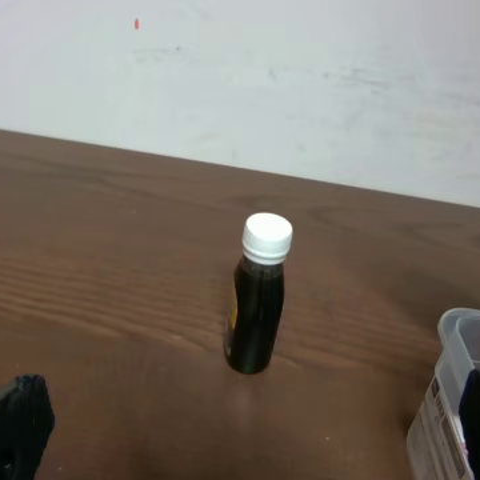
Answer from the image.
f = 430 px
[INFO] L/R of the dark bottle at (267, 234) w.r.t. gripper: right
[INFO] remaining TCP advance to the dark bottle at (267, 234): 16 cm
